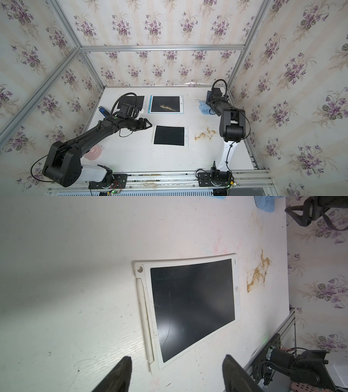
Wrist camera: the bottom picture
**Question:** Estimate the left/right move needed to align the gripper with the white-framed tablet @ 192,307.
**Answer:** Right 3 cm

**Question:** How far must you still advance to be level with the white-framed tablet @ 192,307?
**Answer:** ~14 cm

